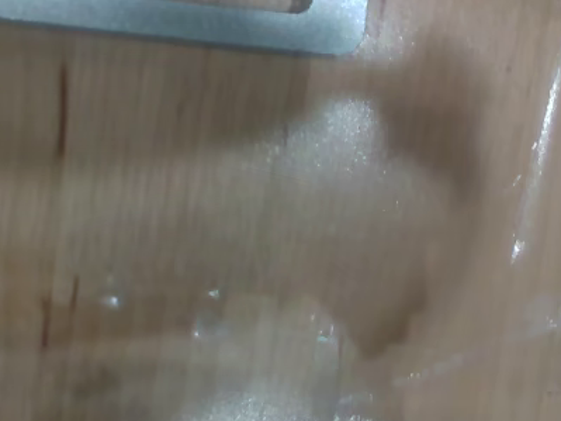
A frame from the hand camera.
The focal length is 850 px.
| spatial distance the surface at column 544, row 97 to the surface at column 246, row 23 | 61 mm. |
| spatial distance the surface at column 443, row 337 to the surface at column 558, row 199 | 36 mm. |
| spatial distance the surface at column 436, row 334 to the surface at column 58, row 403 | 77 mm. |
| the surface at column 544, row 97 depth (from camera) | 171 mm. |
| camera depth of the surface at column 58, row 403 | 164 mm. |
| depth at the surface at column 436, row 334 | 175 mm. |
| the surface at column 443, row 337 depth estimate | 176 mm. |
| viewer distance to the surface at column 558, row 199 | 175 mm. |
